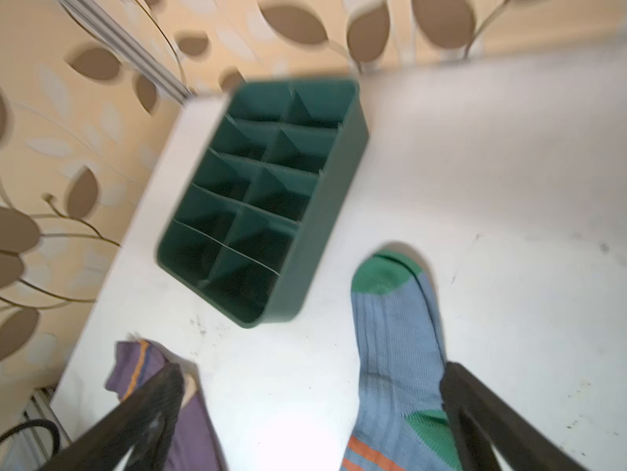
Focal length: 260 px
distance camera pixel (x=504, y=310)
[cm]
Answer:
26 centimeters
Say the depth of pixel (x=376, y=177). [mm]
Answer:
361 millimeters
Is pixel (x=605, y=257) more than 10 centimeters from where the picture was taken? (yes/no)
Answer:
yes
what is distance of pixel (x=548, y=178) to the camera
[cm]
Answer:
27 centimeters
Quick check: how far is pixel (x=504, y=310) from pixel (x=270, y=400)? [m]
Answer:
0.28 meters
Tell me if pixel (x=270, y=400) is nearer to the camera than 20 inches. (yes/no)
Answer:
yes
